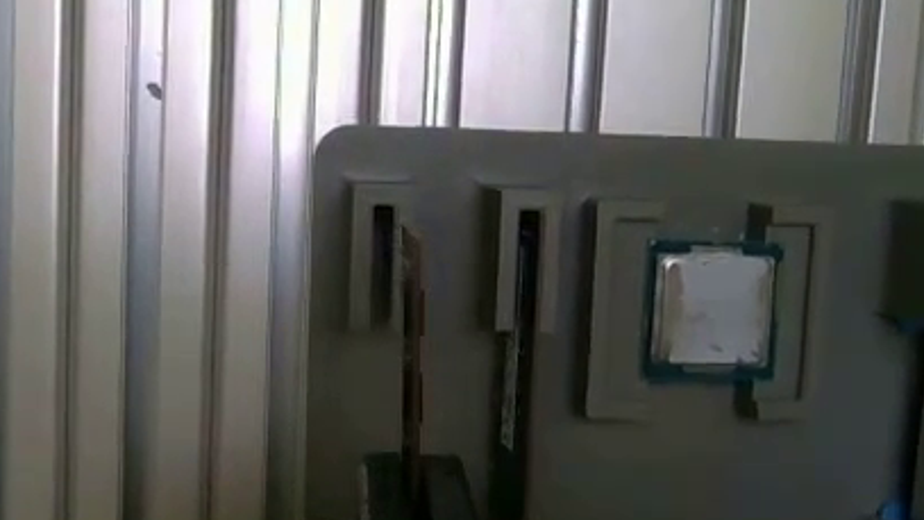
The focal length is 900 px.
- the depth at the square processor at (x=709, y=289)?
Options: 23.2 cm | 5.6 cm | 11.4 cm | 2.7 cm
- 23.2 cm
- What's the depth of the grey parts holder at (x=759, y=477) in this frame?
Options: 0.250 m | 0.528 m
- 0.250 m
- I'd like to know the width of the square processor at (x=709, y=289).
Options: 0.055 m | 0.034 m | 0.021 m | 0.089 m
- 0.034 m
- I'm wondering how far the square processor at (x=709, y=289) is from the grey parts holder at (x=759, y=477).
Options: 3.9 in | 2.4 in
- 2.4 in
